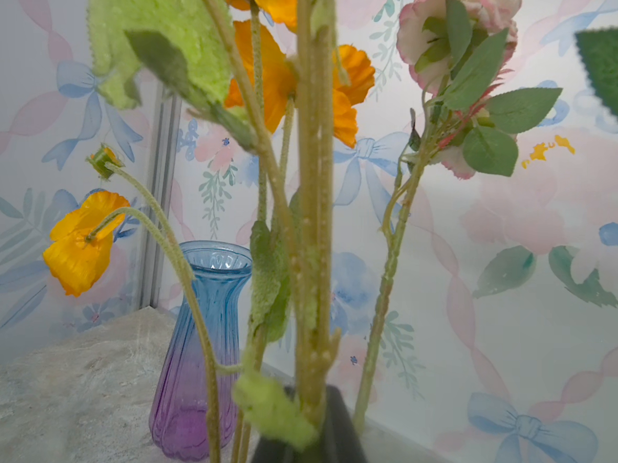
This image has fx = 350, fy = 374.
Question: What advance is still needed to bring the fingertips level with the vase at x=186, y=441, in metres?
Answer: approx. 0.192 m

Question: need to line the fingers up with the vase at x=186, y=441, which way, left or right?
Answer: left

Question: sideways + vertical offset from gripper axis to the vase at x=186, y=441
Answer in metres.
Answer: 0.138 m left / 0.331 m down

